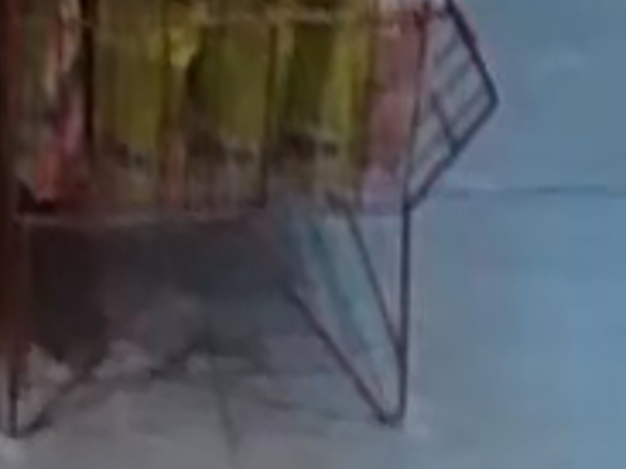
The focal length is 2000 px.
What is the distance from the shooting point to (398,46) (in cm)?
114.8

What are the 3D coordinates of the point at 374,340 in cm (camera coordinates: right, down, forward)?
(3.9, 6.8, 128.1)

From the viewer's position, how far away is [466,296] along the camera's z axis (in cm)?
132.6

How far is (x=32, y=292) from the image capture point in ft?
4.069

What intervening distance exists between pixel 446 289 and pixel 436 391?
0.077 meters

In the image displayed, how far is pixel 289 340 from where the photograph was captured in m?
1.282

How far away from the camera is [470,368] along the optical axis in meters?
1.290

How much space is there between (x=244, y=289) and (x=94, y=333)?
0.333ft

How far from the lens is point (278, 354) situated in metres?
1.288

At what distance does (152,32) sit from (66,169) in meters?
0.094

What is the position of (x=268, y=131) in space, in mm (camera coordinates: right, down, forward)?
(-26, -60, 1188)

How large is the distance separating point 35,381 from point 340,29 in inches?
12.91

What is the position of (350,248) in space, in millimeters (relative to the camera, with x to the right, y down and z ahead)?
(23, 9, 1241)

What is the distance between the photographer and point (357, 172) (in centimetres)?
120.9

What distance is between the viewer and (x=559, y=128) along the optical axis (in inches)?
59.15

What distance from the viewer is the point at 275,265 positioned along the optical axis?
124.6 centimetres

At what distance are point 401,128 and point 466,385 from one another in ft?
0.613
